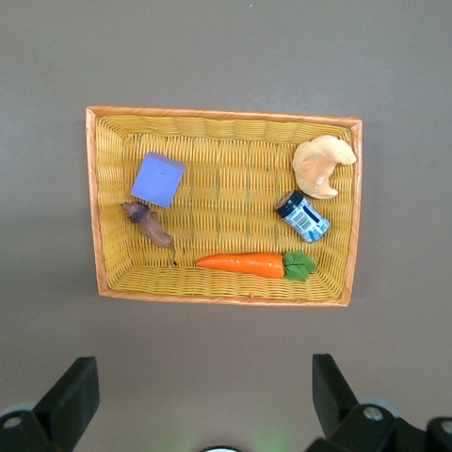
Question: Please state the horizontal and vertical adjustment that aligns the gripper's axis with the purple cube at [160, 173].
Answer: left: 3.4 inches / up: 3.7 inches

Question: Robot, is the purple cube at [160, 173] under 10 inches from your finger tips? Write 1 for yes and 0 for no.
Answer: 0

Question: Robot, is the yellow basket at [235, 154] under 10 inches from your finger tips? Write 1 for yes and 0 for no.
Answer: 0

